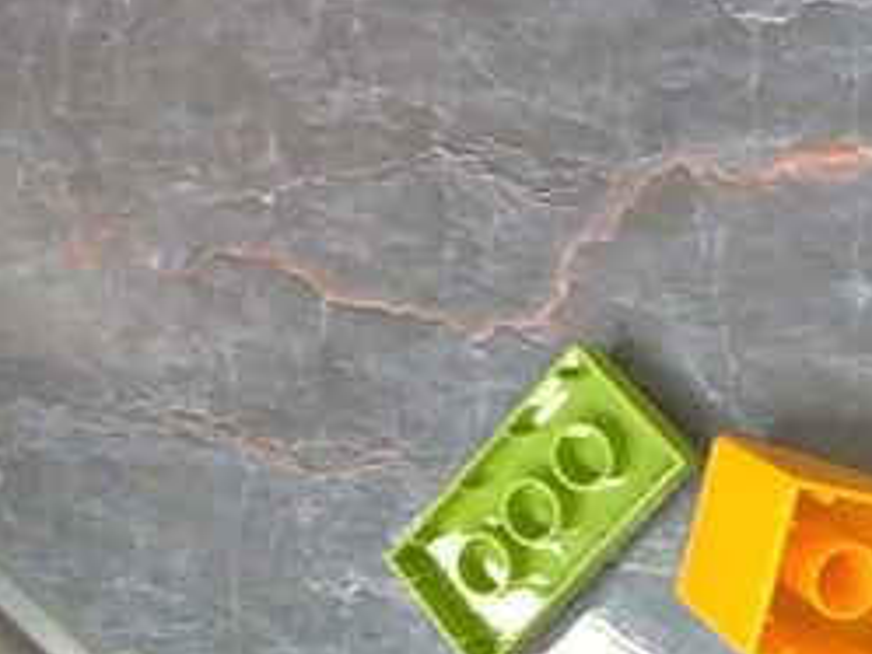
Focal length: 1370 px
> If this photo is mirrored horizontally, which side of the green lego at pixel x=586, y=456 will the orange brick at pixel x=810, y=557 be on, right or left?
left
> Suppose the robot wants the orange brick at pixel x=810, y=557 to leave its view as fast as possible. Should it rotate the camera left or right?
left
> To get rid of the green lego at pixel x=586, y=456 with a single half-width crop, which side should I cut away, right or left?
right
